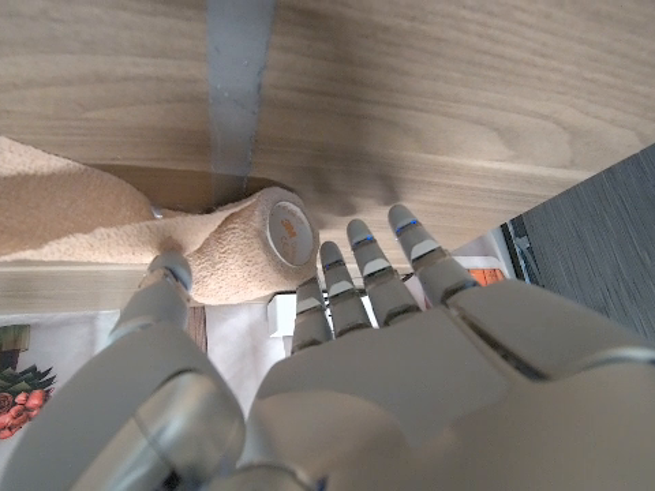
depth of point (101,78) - 9 cm
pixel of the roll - (246,246)
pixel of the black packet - No black packet visible
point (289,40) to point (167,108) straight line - 5 cm
